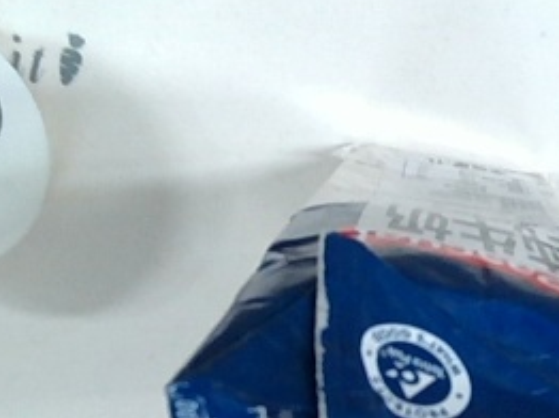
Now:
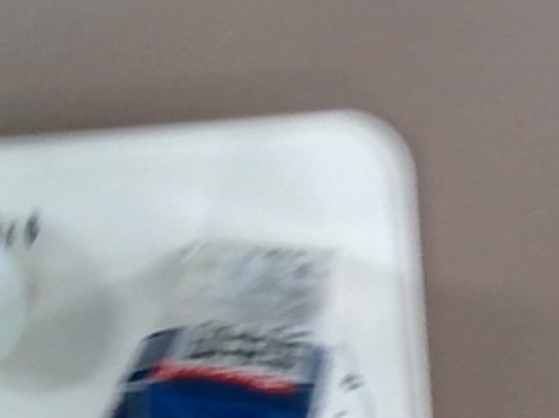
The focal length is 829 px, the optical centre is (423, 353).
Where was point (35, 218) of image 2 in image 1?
[76, 44]
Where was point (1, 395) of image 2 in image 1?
out of view
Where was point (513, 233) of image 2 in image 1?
out of view
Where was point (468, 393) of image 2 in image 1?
out of view
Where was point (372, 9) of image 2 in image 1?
out of view
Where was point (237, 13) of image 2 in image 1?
out of view
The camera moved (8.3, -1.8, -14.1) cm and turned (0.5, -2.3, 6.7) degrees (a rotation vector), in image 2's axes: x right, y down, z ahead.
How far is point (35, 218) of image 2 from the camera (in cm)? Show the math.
Same point in image 1: (76, 44)
Lens distortion: small
Without the rotation = (76, 44) rotated by (-0.5, 2.3, -6.7) degrees = (83, 97)
Disparity in y = 97 − 218 = -121 px
Pixels from centre = 97 − 353 = -256 px
Depth = (focal length × move down − pixels from centre × move ahead) ÷ disparity = (829 × (-1.8) − (-256) × (-14.1)) ÷ (-121) = (-1492.2 − 3609.6) ÷ (-121) = -5101.8 ÷ (-121) = 42.2 cm
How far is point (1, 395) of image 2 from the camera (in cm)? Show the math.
Same point in image 1: out of view, so can't triangulate
Depth ≈ 45.2 cm
